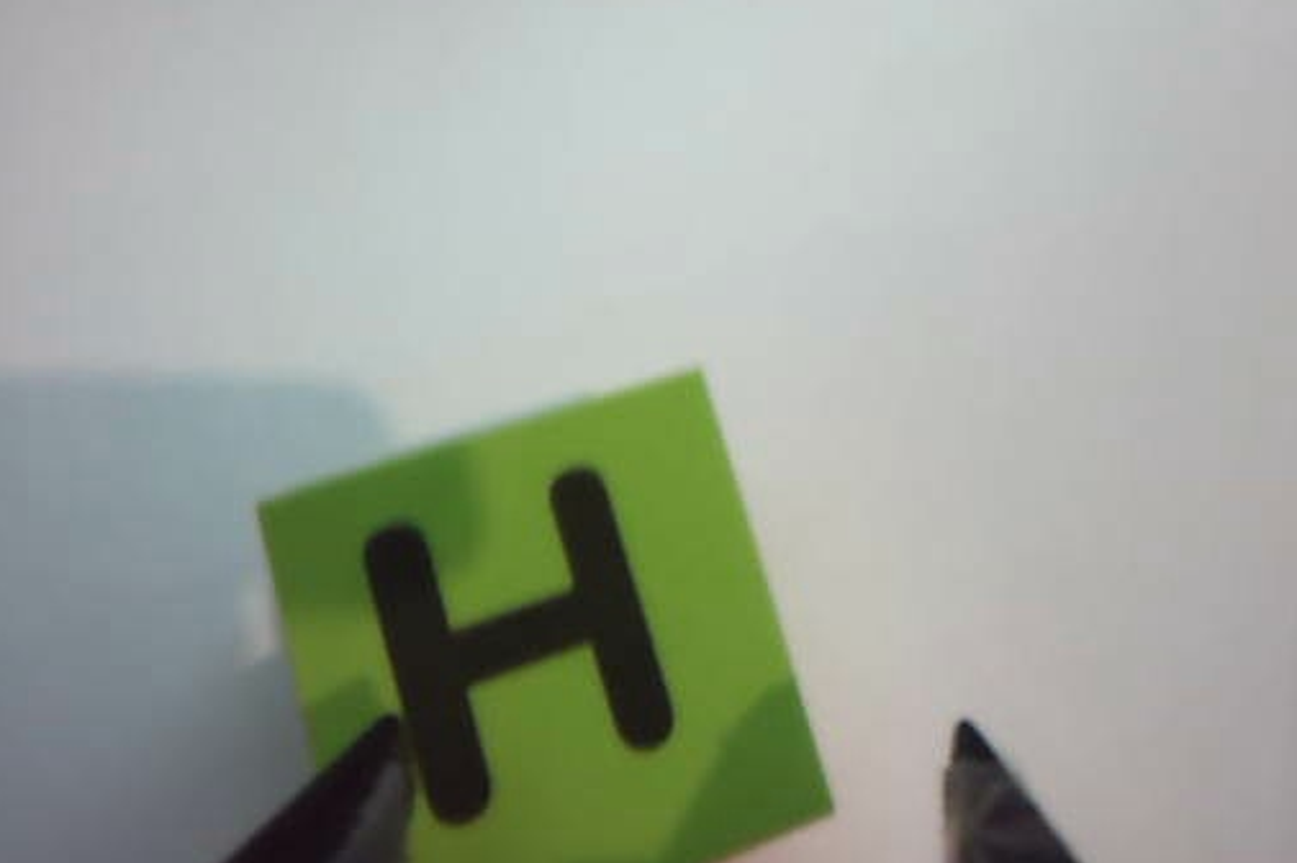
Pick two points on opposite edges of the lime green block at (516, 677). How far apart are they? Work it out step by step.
Physical size ≈ 4.9 cm
Opposite edges: (312, 738), (772, 602)
Size in the image = √((772 - 312)² + (738 - 602)²) = 480 px
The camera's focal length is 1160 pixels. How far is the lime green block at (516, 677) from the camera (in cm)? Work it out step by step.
Depth = focal length · physical size / size in the image = 1160 · 4.9 / 480 = 11.8 cm
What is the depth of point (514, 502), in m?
0.128
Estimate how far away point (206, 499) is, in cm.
16.7
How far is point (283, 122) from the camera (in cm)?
18.4
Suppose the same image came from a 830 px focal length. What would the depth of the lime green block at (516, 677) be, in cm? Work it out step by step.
Depth = focal length · physical size / size in the image = 830 · 4.9 / 480 = 8.5 cm
